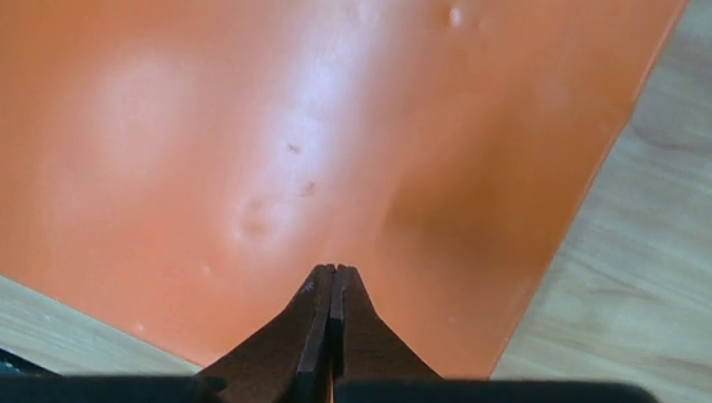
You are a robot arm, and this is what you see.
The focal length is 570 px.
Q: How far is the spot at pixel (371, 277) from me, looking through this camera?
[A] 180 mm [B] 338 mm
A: A
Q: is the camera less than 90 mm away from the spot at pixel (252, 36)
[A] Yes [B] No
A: B
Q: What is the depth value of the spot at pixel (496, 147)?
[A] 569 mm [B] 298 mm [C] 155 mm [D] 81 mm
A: C
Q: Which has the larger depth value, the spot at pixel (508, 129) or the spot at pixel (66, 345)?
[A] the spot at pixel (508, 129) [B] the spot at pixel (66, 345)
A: B
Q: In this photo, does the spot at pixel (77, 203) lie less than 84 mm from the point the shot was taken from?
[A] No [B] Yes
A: A
